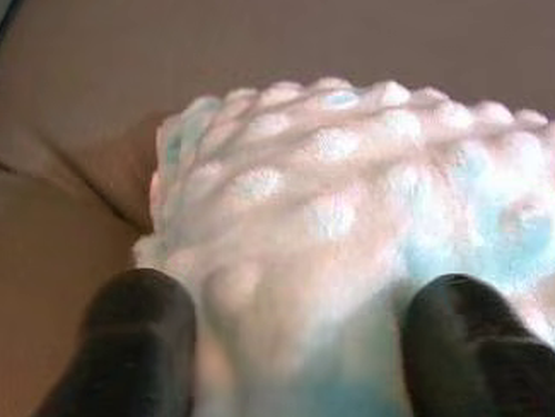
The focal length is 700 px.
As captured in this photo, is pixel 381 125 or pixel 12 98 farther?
pixel 12 98

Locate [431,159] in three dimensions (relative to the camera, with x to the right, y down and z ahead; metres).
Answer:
(0.029, -0.009, 0.134)

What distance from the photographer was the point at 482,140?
14.0 centimetres

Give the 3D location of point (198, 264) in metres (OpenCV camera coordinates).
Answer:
(-0.013, 0.009, 0.115)

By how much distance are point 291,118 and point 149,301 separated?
0.086 meters

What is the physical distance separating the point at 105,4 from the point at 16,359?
0.512ft

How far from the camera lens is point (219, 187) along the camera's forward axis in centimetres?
13.4

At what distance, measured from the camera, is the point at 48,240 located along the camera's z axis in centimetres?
21.5

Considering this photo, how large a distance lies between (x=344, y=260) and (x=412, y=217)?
1.9cm

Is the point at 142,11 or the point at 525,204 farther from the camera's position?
the point at 142,11

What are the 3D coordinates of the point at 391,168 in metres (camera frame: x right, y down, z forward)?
(0.021, -0.007, 0.129)

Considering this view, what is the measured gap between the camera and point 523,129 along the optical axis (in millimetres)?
153

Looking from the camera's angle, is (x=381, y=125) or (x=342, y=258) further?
(x=381, y=125)

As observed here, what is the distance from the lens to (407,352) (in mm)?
96

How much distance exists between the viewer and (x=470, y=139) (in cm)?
14.1

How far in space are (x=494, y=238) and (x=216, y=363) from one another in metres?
0.057

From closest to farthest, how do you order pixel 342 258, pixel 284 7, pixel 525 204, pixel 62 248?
pixel 342 258 < pixel 525 204 < pixel 62 248 < pixel 284 7

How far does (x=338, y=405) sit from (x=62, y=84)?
8.02 inches

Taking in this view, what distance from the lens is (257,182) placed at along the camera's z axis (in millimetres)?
128

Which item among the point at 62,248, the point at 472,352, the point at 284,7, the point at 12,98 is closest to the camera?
the point at 472,352

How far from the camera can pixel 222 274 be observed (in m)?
0.106

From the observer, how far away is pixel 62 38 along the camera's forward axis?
0.269 m

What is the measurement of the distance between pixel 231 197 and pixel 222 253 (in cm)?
1.7
